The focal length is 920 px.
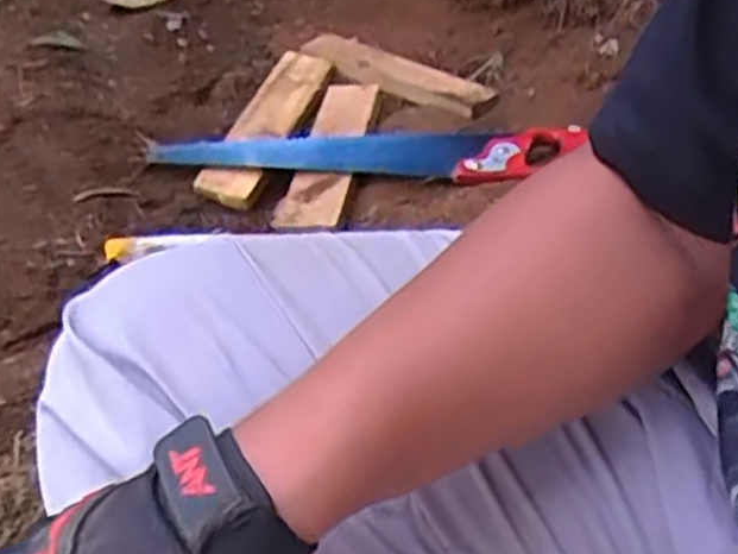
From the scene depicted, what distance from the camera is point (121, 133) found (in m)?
1.049

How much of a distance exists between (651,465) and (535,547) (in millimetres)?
70

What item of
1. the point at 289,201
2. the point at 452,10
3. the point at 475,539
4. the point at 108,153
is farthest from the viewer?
the point at 452,10

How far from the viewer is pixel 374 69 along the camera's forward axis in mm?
1055

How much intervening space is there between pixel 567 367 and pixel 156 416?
7.40 inches

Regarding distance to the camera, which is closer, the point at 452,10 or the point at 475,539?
the point at 475,539

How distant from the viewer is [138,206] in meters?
0.936

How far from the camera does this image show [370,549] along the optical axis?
16.53 inches

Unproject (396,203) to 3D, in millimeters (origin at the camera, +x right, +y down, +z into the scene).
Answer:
(27, -73, 913)

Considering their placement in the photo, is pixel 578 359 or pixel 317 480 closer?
pixel 317 480

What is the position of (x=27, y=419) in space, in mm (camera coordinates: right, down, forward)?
(-258, 108, 707)

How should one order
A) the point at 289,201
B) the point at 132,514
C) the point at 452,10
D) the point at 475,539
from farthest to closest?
1. the point at 452,10
2. the point at 289,201
3. the point at 475,539
4. the point at 132,514

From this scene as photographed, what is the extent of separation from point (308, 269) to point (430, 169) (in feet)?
1.501

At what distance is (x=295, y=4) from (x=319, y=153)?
0.319 meters

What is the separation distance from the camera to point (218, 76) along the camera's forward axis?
1108 mm

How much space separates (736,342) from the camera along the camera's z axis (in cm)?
33.8

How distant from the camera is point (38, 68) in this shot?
1.138 m

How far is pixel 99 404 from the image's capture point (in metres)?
0.434

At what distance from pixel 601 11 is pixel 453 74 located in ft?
0.599

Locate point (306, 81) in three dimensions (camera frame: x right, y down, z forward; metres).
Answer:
(-0.071, -0.222, 1.044)

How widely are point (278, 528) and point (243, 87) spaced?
84.9 cm

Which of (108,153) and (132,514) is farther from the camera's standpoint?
(108,153)

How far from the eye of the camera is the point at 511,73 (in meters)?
1.051
